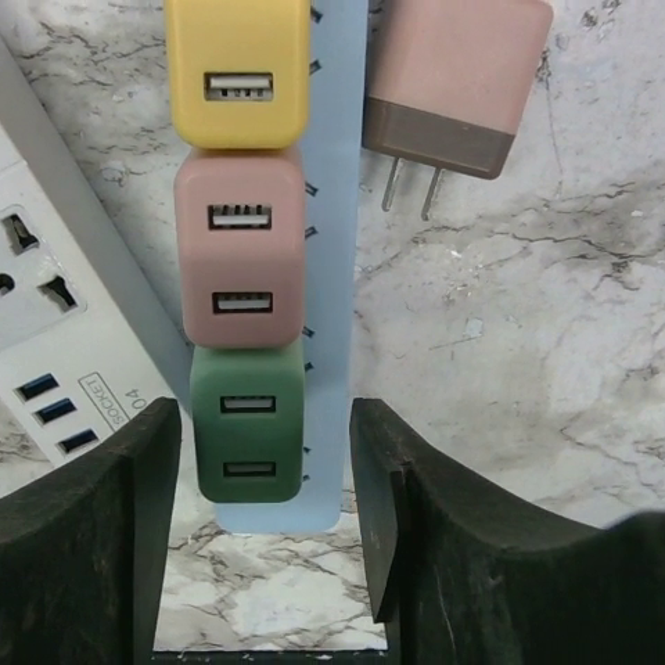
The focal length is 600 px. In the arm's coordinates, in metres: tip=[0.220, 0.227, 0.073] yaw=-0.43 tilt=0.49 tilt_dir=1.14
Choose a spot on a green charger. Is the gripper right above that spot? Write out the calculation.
Green charger: at (247, 438)
Where the gripper would land: (267, 410)
Offset right in the picture ≈ -0.004 m
Offset up in the picture ≈ -0.001 m
Picture right, in the arm's axes = (cos(yaw), sin(yaw)) = (cos(-0.43), sin(-0.43)) = (0.909, -0.417)
Picture up, in the arm's axes = (-sin(yaw), cos(yaw)) = (0.417, 0.909)
Move = offset right × picture right + offset up × picture up = -0.004 × (0.909, -0.417) + (-0.001) × (0.417, 0.909) = (-0.004, 0.001) m
Goal = tip + move = (0.220, 0.227) + (-0.004, 0.001) = (0.216, 0.228) m
Distance to move = √((-0.004)² + 0.001²) = 0.004 m
Lined up (within 0.02 m)? 0.004 < 0.02, so yes
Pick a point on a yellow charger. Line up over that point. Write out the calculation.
Yellow charger: at (237, 68)
Where the gripper would land: (267, 410)
Offset right in the picture ≈ -0.003 m
Offset up in the picture ≈ 0.077 m
Picture right, in the arm's axes = (cos(yaw), sin(yaw)) = (cos(-0.43), sin(-0.43)) = (0.909, -0.417)
Picture up, in the arm's axes = (-sin(yaw), cos(yaw)) = (0.417, 0.909)
Move = offset right × picture right + offset up × picture up = -0.003 × (0.909, -0.417) + 0.077 × (0.417, 0.909) = (0.029, 0.071) m
Goal = tip + move = (0.220, 0.227) + (0.029, 0.071) = (0.249, 0.298) m
Distance to move = √(0.029² + 0.071²) = 0.077 m
Lined up already (within 0.02 m)? 0.077 ≥ 0.02, so no
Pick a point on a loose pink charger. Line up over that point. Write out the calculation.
Loose pink charger: at (452, 83)
Where the gripper would land: (267, 410)
Offset right in the picture ≈ 0.048 m
Offset up in the picture ≈ 0.076 m
Picture right, in the arm's axes = (cos(yaw), sin(yaw)) = (cos(-0.43), sin(-0.43)) = (0.909, -0.417)
Picture up, in the arm's axes = (-sin(yaw), cos(yaw)) = (0.417, 0.909)
Move = offset right × picture right + offset up × picture up = 0.048 × (0.909, -0.417) + 0.076 × (0.417, 0.909) = (0.075, 0.049) m
Goal = tip + move = (0.220, 0.227) + (0.075, 0.049) = (0.295, 0.276) m
Distance to move = √(0.075² + 0.049²) = 0.090 m
Lined up already (within 0.02 m)? 0.090 ≥ 0.02, so no
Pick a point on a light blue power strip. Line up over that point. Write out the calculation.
Light blue power strip: at (334, 277)
Where the gripper would land: (267, 410)
Offset right in the picture ≈ 0.019 m
Offset up in the picture ≈ 0.024 m
Picture right, in the arm's axes = (cos(yaw), sin(yaw)) = (cos(-0.43), sin(-0.43)) = (0.909, -0.417)
Picture up, in the arm's axes = (-sin(yaw), cos(yaw)) = (0.417, 0.909)
Move = offset right × picture right + offset up × picture up = 0.019 × (0.909, -0.417) + 0.024 × (0.417, 0.909) = (0.027, 0.014) m
Goal = tip + move = (0.220, 0.227) + (0.027, 0.014) = (0.247, 0.241) m
Distance to move = √(0.027² + 0.014²) = 0.030 m
Lined up already (within 0.02 m)? 0.030 ≥ 0.02, so no
